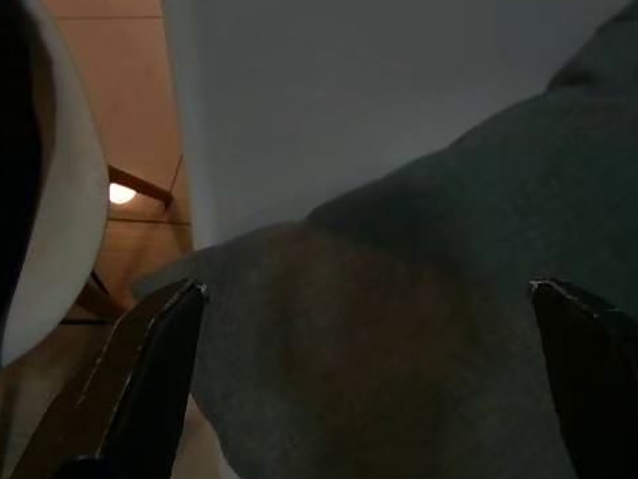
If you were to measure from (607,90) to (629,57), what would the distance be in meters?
0.027

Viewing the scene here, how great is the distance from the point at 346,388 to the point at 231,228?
0.126 metres

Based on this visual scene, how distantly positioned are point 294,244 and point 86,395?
24.5 centimetres

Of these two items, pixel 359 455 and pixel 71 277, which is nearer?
pixel 359 455

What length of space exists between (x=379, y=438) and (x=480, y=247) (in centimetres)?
11.2

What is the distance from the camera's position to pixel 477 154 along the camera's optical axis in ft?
1.077

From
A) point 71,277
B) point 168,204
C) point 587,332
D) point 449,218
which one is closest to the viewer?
point 587,332

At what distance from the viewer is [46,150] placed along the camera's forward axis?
0.425m

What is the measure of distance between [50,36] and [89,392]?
0.412m

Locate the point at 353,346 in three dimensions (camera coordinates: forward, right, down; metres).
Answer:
(0.280, 0.018, 0.054)

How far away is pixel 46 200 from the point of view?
0.421 m

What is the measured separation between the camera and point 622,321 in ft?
0.284

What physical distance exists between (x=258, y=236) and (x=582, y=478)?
0.829 feet

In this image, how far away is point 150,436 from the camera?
0.265ft

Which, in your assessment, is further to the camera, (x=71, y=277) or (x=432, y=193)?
(x=71, y=277)

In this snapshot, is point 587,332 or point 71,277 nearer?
point 587,332

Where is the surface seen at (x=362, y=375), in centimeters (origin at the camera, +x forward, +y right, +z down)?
(27.2, 2.2, 6.7)

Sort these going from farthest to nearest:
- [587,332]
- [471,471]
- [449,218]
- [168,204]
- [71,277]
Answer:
[168,204]
[71,277]
[449,218]
[471,471]
[587,332]

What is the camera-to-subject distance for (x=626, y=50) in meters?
0.338

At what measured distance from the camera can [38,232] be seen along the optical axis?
1.358ft

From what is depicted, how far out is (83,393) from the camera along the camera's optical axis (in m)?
0.075

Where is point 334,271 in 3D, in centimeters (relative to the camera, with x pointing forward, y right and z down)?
(30.4, 0.9, 1.8)

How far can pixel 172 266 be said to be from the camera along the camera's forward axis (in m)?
0.338
